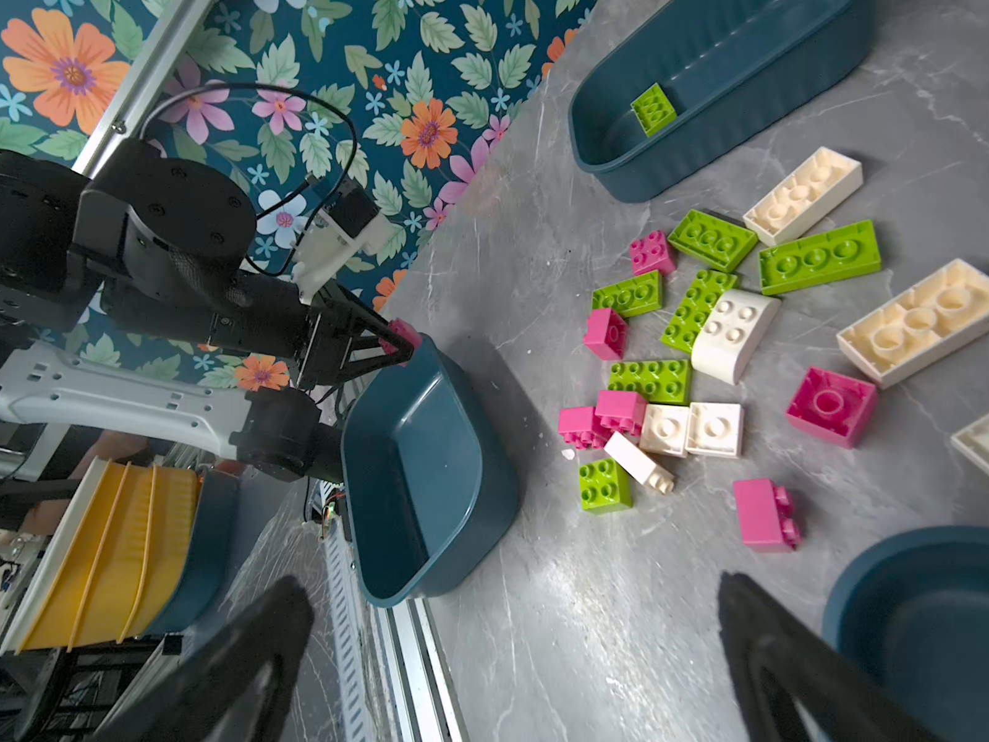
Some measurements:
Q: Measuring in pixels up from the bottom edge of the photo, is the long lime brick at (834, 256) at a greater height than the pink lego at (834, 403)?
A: Yes
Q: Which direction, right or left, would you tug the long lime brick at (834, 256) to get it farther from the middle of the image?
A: Right
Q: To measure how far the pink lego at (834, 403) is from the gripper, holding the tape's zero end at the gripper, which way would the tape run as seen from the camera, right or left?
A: Right
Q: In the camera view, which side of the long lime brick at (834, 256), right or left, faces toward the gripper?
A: Left
